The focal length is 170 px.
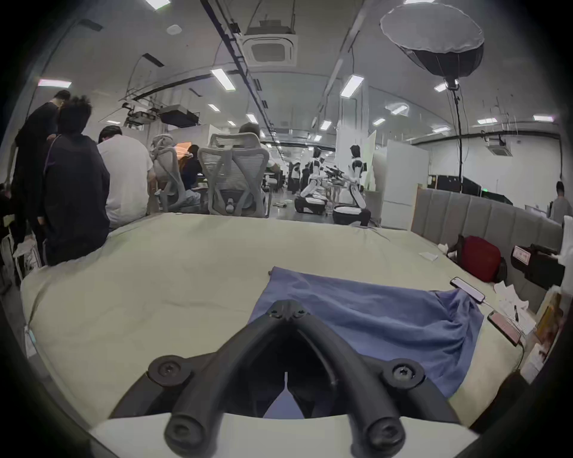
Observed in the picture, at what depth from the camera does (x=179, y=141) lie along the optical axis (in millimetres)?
5454

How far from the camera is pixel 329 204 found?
4.194 m

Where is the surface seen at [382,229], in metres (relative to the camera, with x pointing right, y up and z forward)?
(0.666, 0.000, 1.066)

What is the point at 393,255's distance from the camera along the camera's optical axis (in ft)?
2.096

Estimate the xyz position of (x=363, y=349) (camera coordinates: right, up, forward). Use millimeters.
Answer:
(134, -209, 229)

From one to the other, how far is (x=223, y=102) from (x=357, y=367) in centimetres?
797.8

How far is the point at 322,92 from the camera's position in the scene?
5.031 meters

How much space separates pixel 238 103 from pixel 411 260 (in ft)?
25.013

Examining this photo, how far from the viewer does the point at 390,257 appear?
623 mm

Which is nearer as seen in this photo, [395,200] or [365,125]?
[395,200]

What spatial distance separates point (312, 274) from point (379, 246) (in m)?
0.472

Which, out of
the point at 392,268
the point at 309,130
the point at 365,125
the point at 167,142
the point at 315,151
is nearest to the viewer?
the point at 392,268

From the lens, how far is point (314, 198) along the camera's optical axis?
13.231 feet

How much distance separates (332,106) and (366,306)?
734.7 centimetres

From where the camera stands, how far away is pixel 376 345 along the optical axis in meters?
0.233

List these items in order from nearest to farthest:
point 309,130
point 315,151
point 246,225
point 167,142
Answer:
point 246,225 → point 167,142 → point 315,151 → point 309,130

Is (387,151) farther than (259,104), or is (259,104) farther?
(259,104)

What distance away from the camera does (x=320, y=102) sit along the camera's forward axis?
18.018 feet

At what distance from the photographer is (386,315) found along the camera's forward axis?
1.006 ft

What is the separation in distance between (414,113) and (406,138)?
4.238 feet

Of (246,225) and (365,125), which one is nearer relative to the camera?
(246,225)

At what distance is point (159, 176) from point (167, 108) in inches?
225.60

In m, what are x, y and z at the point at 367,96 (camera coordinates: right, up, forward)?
(2.927, 4.854, 4.511)
